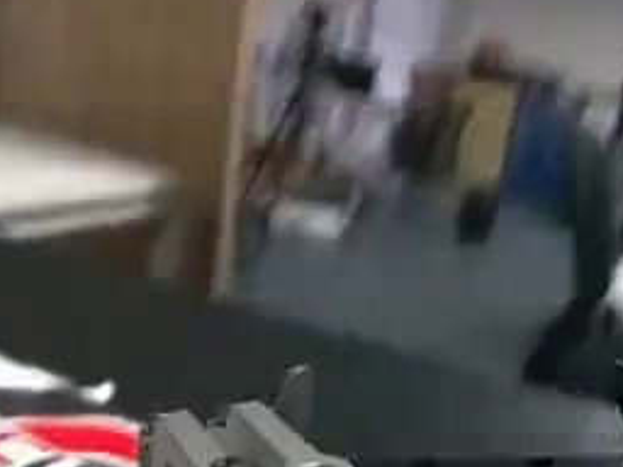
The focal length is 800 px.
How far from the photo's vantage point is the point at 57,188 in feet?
3.553

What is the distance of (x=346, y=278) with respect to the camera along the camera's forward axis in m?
3.804

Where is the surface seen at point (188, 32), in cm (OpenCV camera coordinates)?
(-24.2, -40.5, 163.2)

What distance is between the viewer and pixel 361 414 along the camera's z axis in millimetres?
507

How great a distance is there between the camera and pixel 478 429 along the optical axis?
19.90 inches

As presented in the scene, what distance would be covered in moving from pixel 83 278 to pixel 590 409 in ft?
1.383

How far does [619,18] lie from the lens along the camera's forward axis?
21.895 feet

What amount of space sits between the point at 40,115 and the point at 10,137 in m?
0.333

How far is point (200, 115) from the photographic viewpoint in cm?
164.7

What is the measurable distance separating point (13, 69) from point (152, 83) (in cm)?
32.3

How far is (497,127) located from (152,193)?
5.701 m

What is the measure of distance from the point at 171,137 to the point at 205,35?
21.9 cm

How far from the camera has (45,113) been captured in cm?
175.6

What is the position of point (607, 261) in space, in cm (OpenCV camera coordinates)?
(63.0, 6.1, 162.7)

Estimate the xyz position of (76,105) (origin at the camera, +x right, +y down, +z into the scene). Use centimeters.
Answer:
(-48.4, -26.9, 173.6)

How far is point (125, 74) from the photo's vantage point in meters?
1.690

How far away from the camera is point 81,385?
50.0 cm
